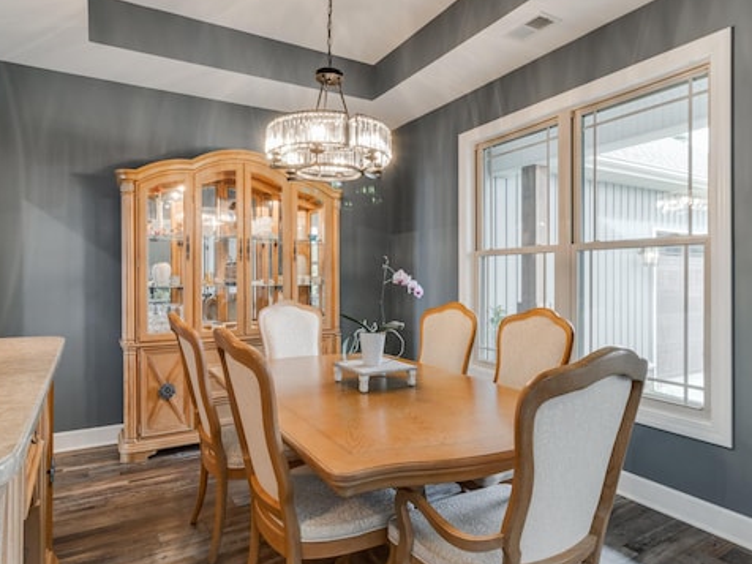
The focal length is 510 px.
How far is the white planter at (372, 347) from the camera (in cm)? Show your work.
Edge pixels: (372, 332), (372, 365)
True size ≈ 15.2 cm
Size in the image = 365 - 332 = 33 px
Distance from the camera = focal length · true size / size in the image = 510 · 15.2 / 33 = 234.9 cm
